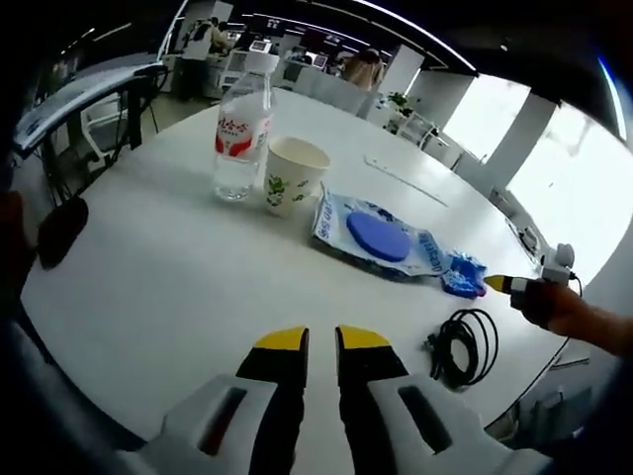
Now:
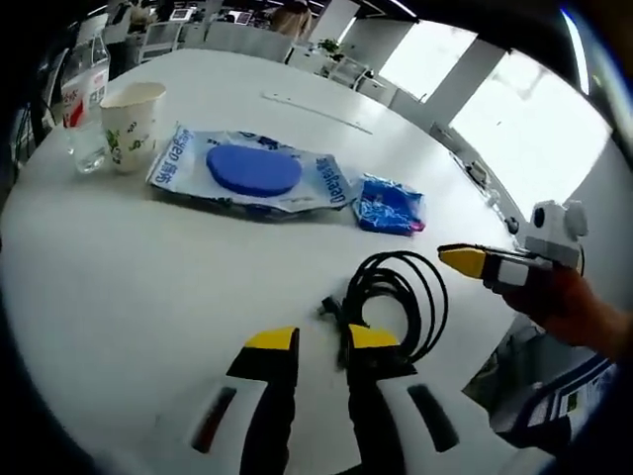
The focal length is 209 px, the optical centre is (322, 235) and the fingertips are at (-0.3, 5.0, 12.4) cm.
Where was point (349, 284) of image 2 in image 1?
[439, 331]
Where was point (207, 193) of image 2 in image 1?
[355, 252]
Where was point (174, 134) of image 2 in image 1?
[323, 194]
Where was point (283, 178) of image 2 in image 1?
[401, 248]
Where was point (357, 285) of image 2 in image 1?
[443, 332]
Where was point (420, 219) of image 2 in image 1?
[483, 286]
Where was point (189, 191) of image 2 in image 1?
[342, 248]
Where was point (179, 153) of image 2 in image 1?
[330, 213]
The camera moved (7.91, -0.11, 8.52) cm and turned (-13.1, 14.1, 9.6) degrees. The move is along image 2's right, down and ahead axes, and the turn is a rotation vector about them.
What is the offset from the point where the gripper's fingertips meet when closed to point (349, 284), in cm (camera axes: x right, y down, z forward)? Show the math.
Same point in image 1: (439, 331)
Lens distortion: too large to triangulate
Depth ≈ 17.9 cm
Right of the camera = (x − centre x) × depth / focal length = (349 − 322) × 17.9 / 209 = 2.3 cm
Down from the camera = (y − centre y) × depth / focal length = (284 − 235) × 17.9 / 209 = 4.2 cm
From the fingertips = (right, down, depth) − fingertips = (2.3, 4.2, 17.9) − (-0.3, 5.0, 12.4) = (2.6, -0.8, 5.5) cm
Would the fingertips close on that exact spot? no
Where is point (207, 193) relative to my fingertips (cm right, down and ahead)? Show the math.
Same point in image 1: (355, 252)
Lens distortion: too large to triangulate
Depth ≈ 16.5 cm
Right of the camera ≈ -10.4 cm
Down from the camera ≈ -3.8 cm
From the fingertips = (right, down, depth) − fingertips = (-10.4, -3.8, 16.5) − (-0.3, 5.0, 12.4) = (-10.1, -8.8, 4.1) cm
Would the fingertips close on that exact spot? no
